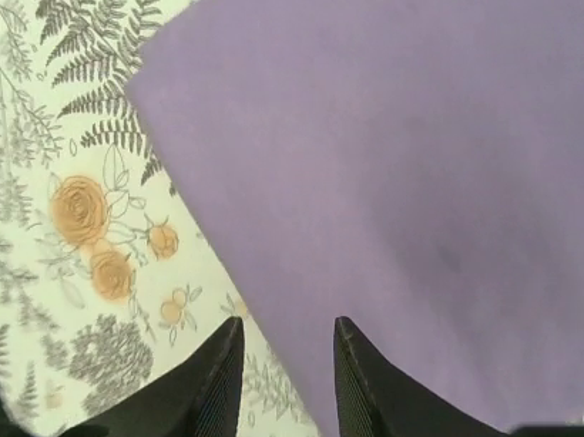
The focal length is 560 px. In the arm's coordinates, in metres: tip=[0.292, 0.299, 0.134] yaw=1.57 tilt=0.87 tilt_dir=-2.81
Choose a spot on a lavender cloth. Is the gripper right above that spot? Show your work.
Lavender cloth: pixel (452, 128)
Where the gripper would land: (378, 285)
Error right in the image ≈ 0.031 m
Error up in the image ≈ 0.067 m
Image right, in the arm's axes = (cos(yaw), sin(yaw)) = (cos(1.57), sin(1.57)) = (0.001, 1.000)
Image up, in the arm's axes = (-sin(yaw), cos(yaw)) = (-1.000, 0.001)
Move = error right × image right + error up × image up = 0.031 × (0.001, 1.000) + 0.067 × (-1.000, 0.001) = (-0.067, 0.031) m
New position = tip + move = (0.292, 0.299) + (-0.067, 0.031) = (0.225, 0.330) m
Distance to move = √((-0.067)² + 0.031²) = 0.074 m
Lined up (within 0.02 m)? 0.074 ≥ 0.02, so no
